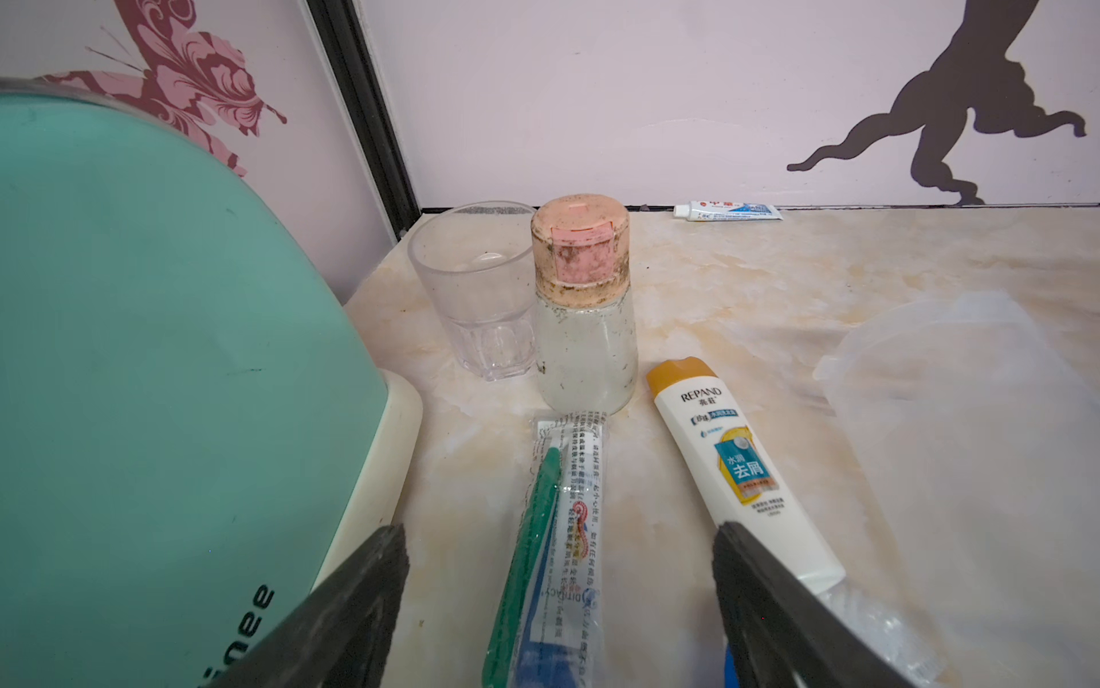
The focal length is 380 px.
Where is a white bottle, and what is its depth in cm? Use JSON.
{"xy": [742, 488], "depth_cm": 17.3}
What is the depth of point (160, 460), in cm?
10.1
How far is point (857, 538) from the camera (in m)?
0.18
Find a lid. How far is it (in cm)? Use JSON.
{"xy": [582, 225], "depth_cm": 17.1}
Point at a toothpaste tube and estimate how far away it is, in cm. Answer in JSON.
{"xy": [700, 211], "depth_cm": 39.6}
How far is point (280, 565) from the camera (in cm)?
13.5
